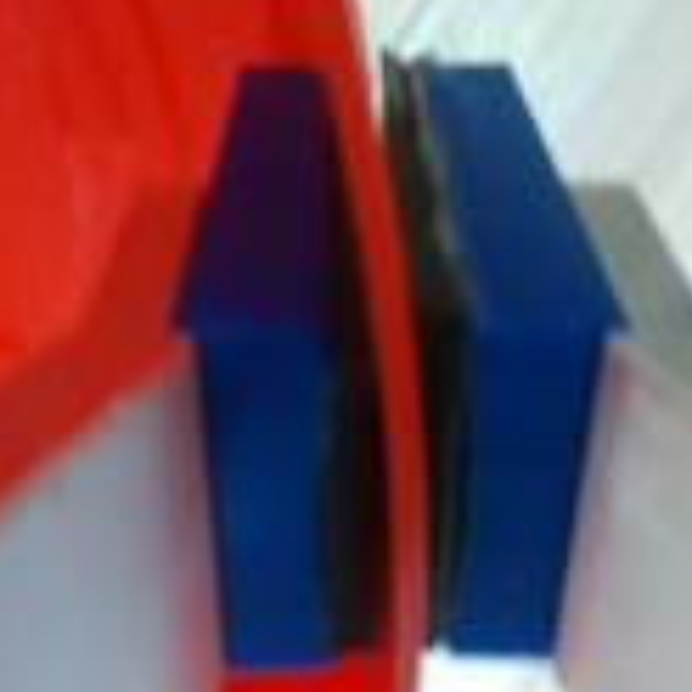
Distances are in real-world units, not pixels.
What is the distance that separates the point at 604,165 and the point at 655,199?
0.057 ft

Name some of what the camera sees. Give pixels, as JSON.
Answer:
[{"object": "red bowl", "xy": [126, 239]}]

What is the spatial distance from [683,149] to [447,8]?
72mm

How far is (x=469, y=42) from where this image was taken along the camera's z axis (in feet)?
0.590

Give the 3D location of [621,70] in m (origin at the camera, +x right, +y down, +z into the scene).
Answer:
(0.072, -0.054, 0.182)

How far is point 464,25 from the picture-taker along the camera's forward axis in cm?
17.8

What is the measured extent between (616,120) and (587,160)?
10 mm

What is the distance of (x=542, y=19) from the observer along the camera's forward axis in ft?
0.586

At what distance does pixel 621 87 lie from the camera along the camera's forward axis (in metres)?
0.183

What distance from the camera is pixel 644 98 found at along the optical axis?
185 mm

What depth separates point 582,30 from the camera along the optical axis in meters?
0.178

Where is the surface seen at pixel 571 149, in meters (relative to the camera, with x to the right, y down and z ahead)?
(0.060, -0.039, 0.187)

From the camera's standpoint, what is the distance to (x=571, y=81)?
182 millimetres

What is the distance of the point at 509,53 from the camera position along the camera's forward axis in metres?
0.182
